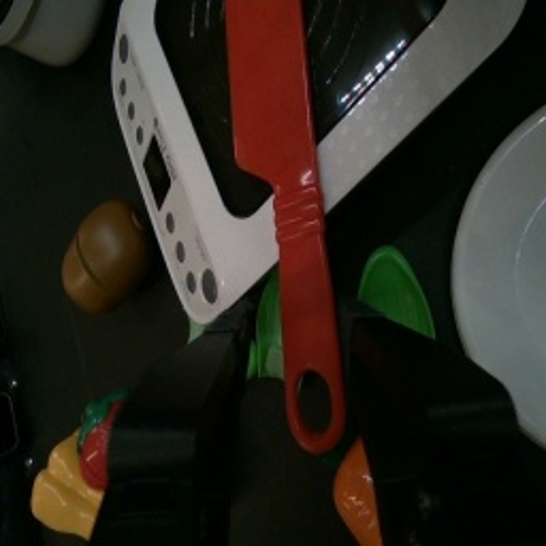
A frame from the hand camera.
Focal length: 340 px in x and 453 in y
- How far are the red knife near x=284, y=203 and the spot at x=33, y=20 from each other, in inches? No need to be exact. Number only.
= 8
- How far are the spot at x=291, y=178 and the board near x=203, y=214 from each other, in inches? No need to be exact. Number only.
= 2
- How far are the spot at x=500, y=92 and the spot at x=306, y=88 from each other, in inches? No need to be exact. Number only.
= 3
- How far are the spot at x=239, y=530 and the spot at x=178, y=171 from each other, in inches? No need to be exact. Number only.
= 6
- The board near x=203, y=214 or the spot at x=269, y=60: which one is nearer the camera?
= spot at x=269, y=60
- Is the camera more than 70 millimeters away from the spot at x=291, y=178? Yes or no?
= Yes
